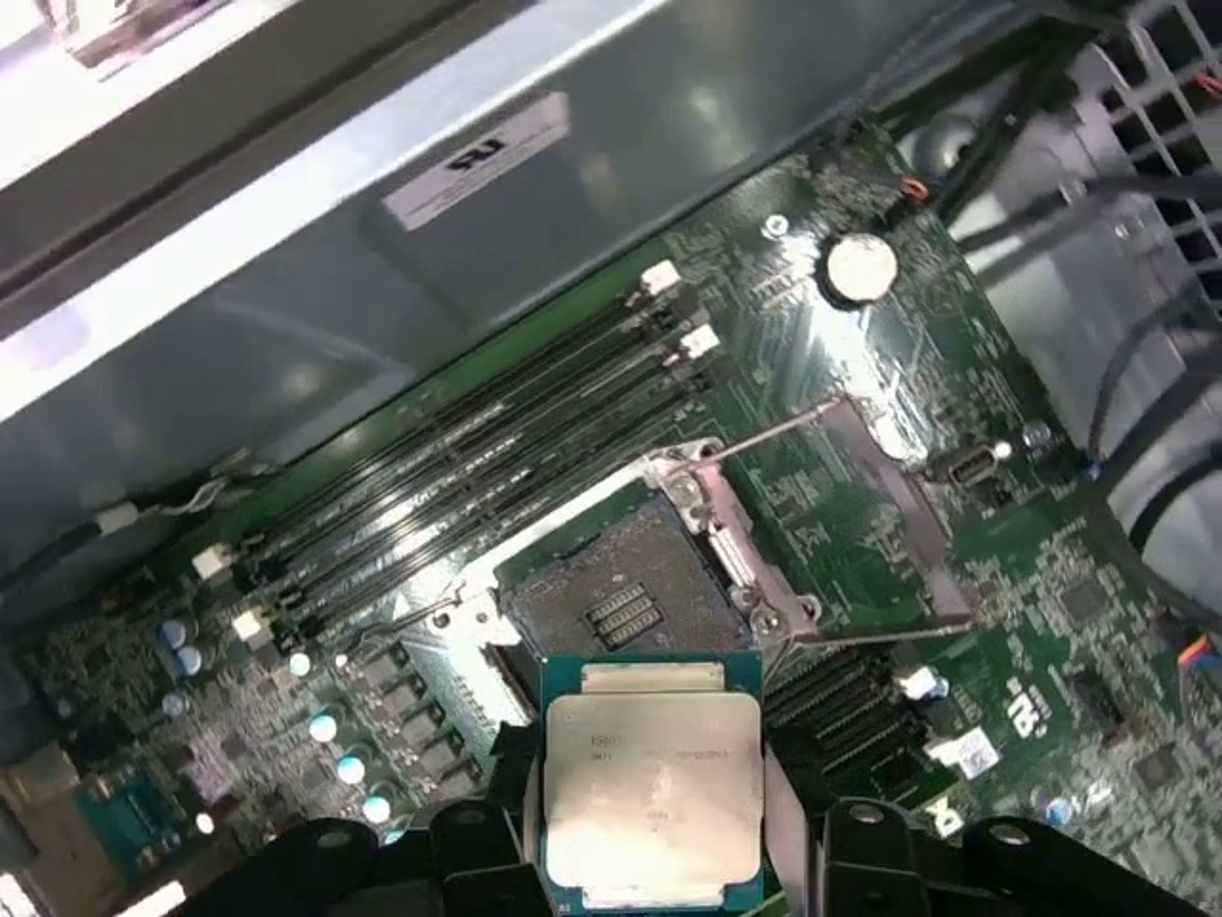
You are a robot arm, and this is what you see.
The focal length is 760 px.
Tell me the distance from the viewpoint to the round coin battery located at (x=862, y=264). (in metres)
approx. 0.220 metres
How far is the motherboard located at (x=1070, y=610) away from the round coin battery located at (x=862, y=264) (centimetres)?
approx. 12.4 centimetres
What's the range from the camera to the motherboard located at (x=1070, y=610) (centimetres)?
approx. 23.1 centimetres
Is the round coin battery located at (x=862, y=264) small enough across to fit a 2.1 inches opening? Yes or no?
yes
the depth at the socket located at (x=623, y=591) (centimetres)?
approx. 22.5 centimetres
